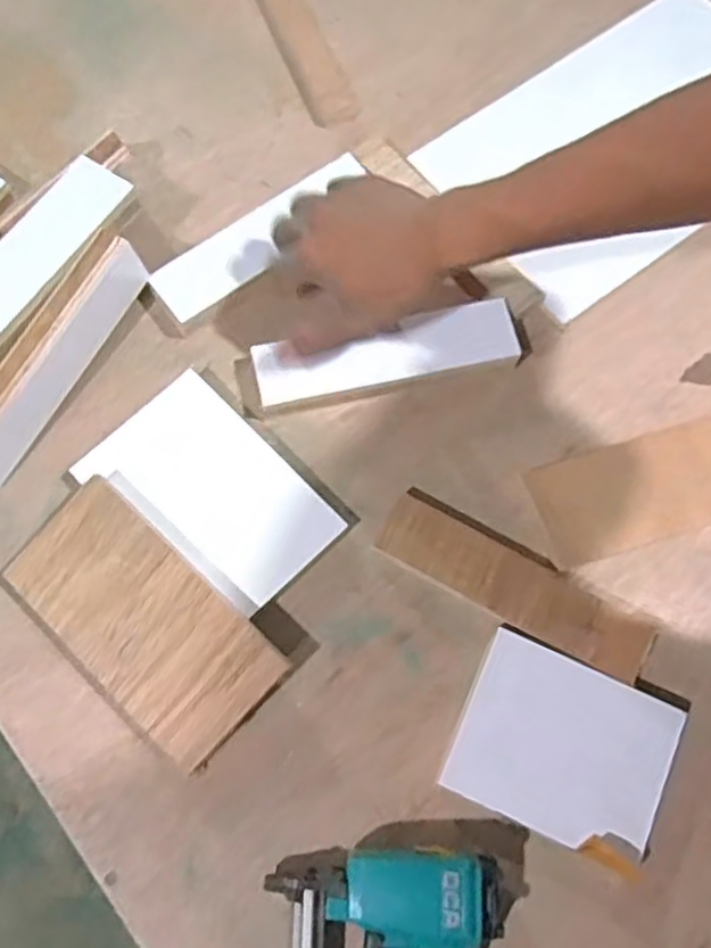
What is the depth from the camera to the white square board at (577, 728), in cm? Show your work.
Edges: (464, 704), (663, 796)
True span parallel to the image plane ≈ 14.5 cm
Span in the image = √((663 - 464)² + (796 - 704)²) = 219 px
Focal length ≈ 780 px
Distance from the camera = focal length · true span / span in the image = 780 · 14.5 / 219 = 51.6 cm
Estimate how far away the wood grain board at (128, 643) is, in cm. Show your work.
Edges: (40, 528), (241, 725)
True span parallel to the image plane ≈ 18.9 cm
Span in the image = √((241 - 40)² + (725 - 528)²) = 281 px
Distance from the camera = focal length · true span / span in the image = 780 · 18.9 / 281 = 52.5 cm
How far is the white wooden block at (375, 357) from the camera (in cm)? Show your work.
Edges: (253, 381), (519, 328)
True span parallel to the image plane ≈ 20.9 cm
Span in the image = √((519 - 253)² + (381 - 328)²) = 271 px
Distance from the camera = focal length · true span / span in the image = 780 · 20.9 / 271 = 60.2 cm
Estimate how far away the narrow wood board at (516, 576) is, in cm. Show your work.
Edges: (386, 516), (647, 658)
True span parallel to the image plane ≈ 20.7 cm
Span in the image = √((647 - 386)² + (658 - 516)²) = 297 px
Distance from the camera = focal length · true span / span in the image = 780 · 20.7 / 297 = 54.4 cm
